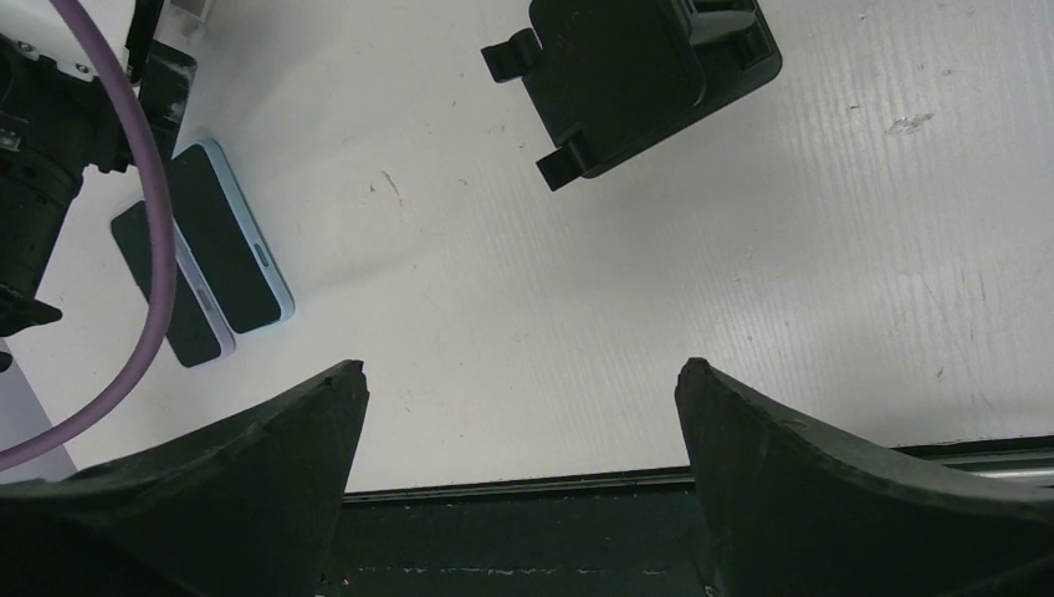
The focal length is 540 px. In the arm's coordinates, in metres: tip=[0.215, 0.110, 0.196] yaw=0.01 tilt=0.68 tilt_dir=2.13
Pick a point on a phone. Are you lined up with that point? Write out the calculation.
Phone: pixel (214, 218)
Going straight down, the gripper lands at: (648, 243)
Gap right in the picture ≈ -0.336 m
Gap up in the picture ≈ -0.003 m
Picture right, in the arm's axes = (cos(yaw), sin(yaw)) = (cos(0.01), sin(0.01)) = (1.000, 0.010)
Picture up, in the arm's axes = (-sin(yaw), cos(yaw)) = (-0.010, 1.000)
Move = gap right × picture right + gap up × picture up = -0.336 × (1.000, 0.010) + (-0.003) × (-0.010, 1.000) = (-0.336, -0.006) m
Target = tip + move = (0.215, 0.110) + (-0.336, -0.006) = (-0.121, 0.104) m
Distance to move = √((-0.336)² + (-0.006)²) = 0.336 m
Lined up (within 0.02 m)? 0.336 ≥ 0.02, so no
